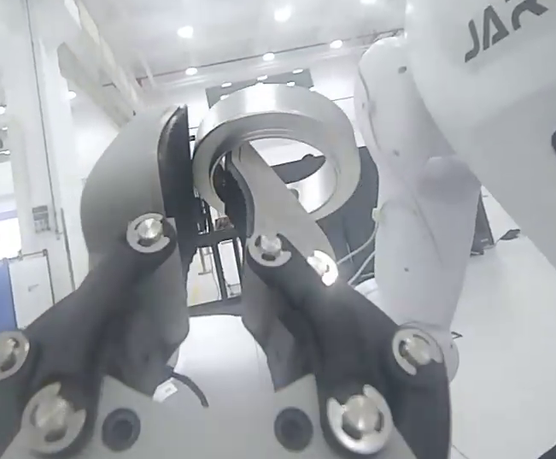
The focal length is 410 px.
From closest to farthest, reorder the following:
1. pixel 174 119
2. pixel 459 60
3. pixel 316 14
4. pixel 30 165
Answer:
pixel 174 119 → pixel 459 60 → pixel 30 165 → pixel 316 14

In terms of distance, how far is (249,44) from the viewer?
7204 mm

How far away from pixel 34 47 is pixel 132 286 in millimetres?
5440

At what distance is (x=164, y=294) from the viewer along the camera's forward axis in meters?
0.092

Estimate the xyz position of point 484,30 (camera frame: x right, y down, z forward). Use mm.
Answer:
(71, -67, 138)

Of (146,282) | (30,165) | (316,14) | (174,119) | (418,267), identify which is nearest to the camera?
(146,282)

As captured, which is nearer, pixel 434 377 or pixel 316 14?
pixel 434 377

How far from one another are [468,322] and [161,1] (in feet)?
18.794

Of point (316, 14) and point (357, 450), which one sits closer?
point (357, 450)

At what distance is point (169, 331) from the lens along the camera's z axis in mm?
99

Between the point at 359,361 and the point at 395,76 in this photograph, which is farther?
the point at 395,76

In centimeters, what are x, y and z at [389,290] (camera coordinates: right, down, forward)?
(11.3, 6.0, 46.1)

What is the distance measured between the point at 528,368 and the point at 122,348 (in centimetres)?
286.3

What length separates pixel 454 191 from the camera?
39.1cm

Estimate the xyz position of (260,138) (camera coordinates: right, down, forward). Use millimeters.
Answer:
(-5, -29, 127)

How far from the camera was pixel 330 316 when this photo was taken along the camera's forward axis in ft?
0.279

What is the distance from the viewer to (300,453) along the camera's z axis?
0.064 m

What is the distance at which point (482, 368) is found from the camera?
2610 mm

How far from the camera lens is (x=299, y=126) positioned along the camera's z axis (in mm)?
124

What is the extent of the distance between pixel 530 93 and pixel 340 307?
10.5 centimetres

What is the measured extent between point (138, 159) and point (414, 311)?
0.402m

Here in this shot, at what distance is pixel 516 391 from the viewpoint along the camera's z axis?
229.8 cm

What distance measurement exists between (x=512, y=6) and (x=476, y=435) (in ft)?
7.482
